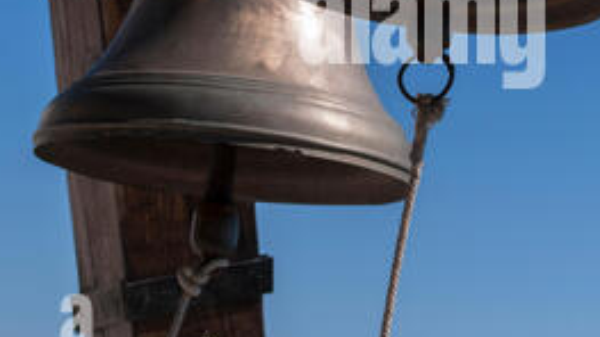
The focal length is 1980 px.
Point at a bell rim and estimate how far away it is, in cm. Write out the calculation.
Position in the image: (206, 133)
Edges: (46, 114), (407, 155)
Span in pixels = √((407 − 46)² + (155 − 114)²) = 363 px
True span ≈ 32.2 cm
Distance = focal length × true span / span in pixels = 1980 × 32.2 / 363 = 175.6 cm
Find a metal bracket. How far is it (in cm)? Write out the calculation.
Position in the image: (167, 294)
Edges: (94, 310), (270, 278)
Span in pixels = √((270 − 94)² + (310 − 278)²) = 179 px
True span ≈ 20.1 cm
Distance = focal length × true span / span in pixels = 1980 × 20.1 / 179 = 222.3 cm
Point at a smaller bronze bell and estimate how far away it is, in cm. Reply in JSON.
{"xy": [226, 69], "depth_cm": 177.9}
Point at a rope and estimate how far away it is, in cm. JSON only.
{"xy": [418, 151], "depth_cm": 182.0}
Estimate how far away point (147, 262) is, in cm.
223.1
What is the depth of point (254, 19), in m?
1.853
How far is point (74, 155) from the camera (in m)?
1.938
